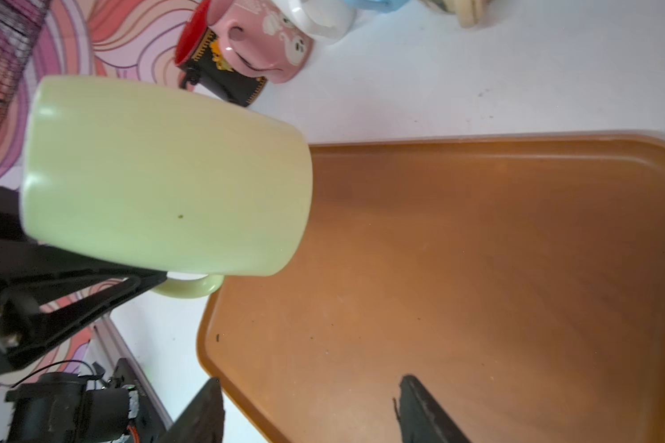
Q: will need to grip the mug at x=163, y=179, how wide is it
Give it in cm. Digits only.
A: 8
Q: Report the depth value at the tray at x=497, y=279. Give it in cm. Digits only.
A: 20
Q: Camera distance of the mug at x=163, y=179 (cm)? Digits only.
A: 12
